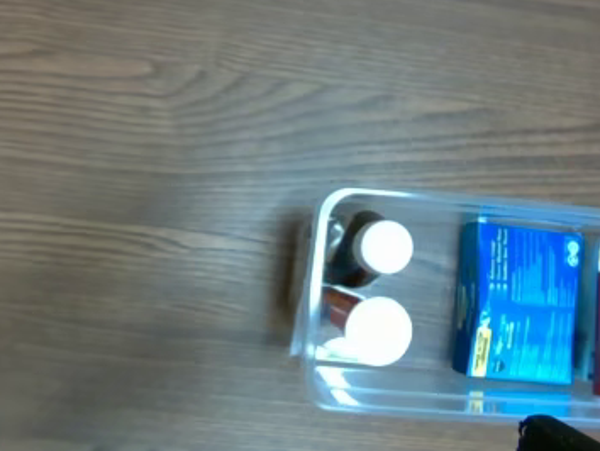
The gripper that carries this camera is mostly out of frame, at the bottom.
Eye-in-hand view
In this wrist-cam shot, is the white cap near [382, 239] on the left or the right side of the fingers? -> right
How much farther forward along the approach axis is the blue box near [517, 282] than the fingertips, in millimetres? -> Around 270 millimetres to go.
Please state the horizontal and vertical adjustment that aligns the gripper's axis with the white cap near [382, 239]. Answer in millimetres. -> The sideways and vertical offset from the gripper's axis to the white cap near [382, 239] is 72 millimetres to the right and 61 millimetres down.
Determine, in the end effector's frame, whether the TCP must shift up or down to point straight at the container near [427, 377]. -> In the end effector's frame, pointing straight at the container near [427, 377] requires the gripper to move down.
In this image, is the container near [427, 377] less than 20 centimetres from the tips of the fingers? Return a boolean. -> false
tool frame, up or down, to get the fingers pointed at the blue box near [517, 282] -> To aim directly at the blue box near [517, 282], the end effector must shift, in its own frame, down.
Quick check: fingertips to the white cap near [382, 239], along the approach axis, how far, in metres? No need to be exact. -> Close to 0.20 metres.
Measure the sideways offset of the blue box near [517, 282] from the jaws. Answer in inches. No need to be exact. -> 8 inches to the right to line up with the blue box near [517, 282].
